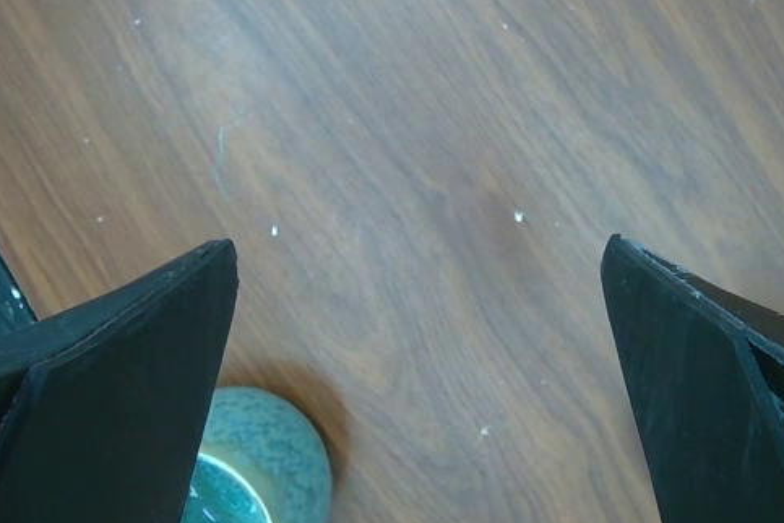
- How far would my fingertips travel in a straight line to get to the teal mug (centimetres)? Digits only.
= 20.1
